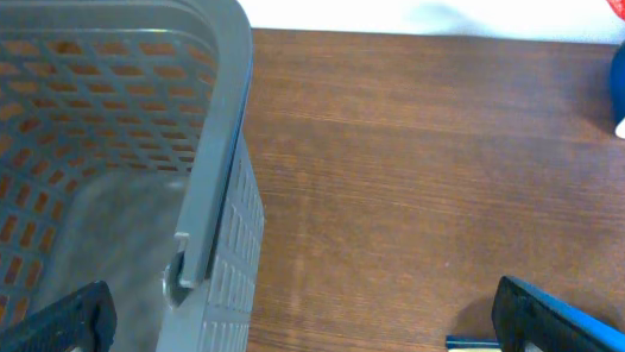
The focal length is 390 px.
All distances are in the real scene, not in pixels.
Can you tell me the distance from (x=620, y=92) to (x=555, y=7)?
127 millimetres

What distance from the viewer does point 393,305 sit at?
0.411 m

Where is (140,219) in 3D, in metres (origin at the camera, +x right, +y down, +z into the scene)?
(-0.215, 0.054, 0.481)

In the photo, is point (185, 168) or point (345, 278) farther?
point (185, 168)

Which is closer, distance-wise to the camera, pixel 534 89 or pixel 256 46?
pixel 534 89

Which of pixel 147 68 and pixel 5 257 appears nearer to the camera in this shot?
pixel 147 68

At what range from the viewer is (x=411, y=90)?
0.509 m

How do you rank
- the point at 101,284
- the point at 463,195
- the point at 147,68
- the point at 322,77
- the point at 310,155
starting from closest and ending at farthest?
the point at 101,284 < the point at 147,68 < the point at 463,195 < the point at 310,155 < the point at 322,77

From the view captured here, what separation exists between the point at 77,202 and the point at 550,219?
570mm

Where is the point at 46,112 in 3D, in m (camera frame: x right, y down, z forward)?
(-0.271, -0.065, 0.384)

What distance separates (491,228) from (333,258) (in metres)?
0.178

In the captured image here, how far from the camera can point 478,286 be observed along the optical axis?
16.14 inches

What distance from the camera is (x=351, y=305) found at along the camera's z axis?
415 mm

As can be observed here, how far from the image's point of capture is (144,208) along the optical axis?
1.596 ft

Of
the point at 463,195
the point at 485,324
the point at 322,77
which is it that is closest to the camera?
the point at 485,324

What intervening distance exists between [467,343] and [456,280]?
0.061 meters

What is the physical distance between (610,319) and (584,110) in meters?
0.242

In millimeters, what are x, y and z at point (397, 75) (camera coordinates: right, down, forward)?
(115, -136, 520)

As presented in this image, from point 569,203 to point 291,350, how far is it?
1.129 feet

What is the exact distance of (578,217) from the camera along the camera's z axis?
426mm

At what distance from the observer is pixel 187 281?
17.3 centimetres

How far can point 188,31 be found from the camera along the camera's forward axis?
258mm

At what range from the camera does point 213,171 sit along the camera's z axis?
0.613ft
